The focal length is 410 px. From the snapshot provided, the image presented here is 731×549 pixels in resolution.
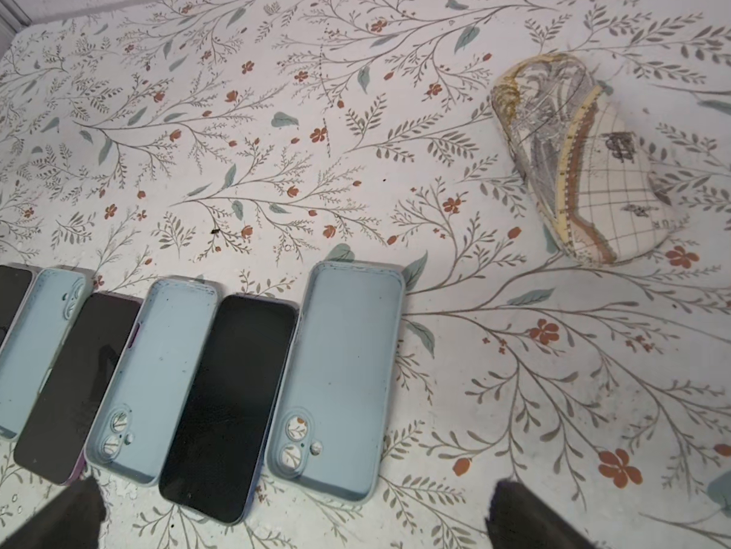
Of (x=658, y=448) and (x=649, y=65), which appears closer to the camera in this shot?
(x=658, y=448)

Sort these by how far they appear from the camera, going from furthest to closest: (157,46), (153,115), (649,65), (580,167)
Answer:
(157,46) > (153,115) > (649,65) > (580,167)

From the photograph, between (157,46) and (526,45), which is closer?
(526,45)

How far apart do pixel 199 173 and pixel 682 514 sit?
1.397 feet

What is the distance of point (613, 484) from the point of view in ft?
0.81

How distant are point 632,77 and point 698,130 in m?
0.06

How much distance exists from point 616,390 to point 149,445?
31.9cm

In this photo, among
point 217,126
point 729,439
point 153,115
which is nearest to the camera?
point 729,439

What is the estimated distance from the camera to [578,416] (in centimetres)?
26.3

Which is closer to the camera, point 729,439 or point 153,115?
point 729,439

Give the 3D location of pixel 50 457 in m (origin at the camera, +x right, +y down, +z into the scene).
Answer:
(-0.260, 0.141, 0.296)

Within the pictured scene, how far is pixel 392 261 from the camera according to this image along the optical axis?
0.32 meters

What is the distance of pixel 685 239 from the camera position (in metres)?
0.29

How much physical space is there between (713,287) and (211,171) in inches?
15.55

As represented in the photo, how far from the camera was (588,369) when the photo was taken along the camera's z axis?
27.2 centimetres

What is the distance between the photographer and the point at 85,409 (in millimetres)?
309

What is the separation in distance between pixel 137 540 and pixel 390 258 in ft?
0.88

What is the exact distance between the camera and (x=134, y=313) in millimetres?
338

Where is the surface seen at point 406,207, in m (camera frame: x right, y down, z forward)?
(0.030, -0.050, 0.339)

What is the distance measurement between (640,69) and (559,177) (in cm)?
13.5

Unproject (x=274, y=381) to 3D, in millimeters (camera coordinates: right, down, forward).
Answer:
(-68, 73, 293)

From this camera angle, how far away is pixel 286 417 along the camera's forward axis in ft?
0.94

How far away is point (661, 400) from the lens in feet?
0.85
